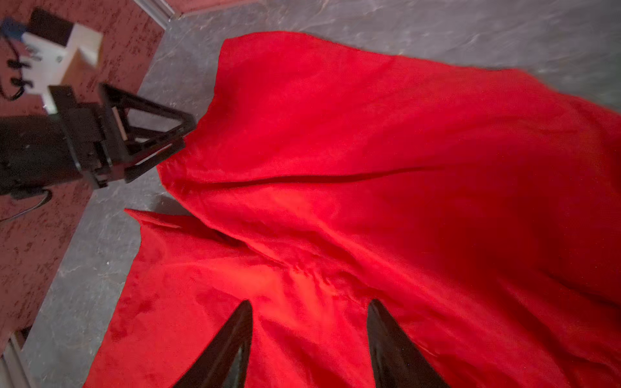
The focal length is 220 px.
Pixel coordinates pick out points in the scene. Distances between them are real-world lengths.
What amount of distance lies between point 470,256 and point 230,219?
0.762ft

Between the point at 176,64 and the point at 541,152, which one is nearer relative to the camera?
the point at 541,152

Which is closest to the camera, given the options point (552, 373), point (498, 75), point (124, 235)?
point (552, 373)

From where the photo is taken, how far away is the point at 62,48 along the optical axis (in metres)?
0.19

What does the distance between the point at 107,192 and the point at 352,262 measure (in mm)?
496

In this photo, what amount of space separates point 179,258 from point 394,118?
0.30 m

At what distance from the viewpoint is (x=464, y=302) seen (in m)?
0.16

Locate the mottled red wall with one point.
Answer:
(30,255)

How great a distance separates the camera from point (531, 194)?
0.16 metres

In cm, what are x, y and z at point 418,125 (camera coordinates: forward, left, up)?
(21.1, -10.8, 5.7)

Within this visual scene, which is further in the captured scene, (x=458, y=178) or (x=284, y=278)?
(x=284, y=278)

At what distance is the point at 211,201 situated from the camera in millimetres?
268

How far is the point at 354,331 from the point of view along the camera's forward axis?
0.19m

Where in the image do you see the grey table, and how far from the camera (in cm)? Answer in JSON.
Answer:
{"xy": [100, 242], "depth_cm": 39.7}

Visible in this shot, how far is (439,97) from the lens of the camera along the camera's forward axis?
0.21 meters

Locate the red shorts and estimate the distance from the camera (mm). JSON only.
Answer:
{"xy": [369, 141], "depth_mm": 225}

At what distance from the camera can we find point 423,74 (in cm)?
22.1

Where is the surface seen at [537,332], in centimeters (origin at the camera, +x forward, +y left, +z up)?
(14.2, -15.1, -8.8)

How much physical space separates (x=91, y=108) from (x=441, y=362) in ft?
1.08

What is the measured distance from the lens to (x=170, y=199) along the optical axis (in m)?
0.35
